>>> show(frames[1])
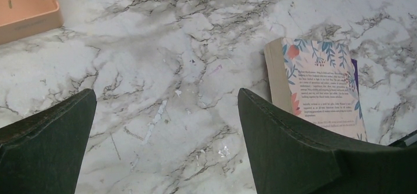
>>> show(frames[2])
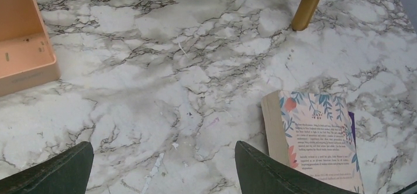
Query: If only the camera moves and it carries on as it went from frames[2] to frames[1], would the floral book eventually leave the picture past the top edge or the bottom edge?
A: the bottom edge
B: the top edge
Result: B
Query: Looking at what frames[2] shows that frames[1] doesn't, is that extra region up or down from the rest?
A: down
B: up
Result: B
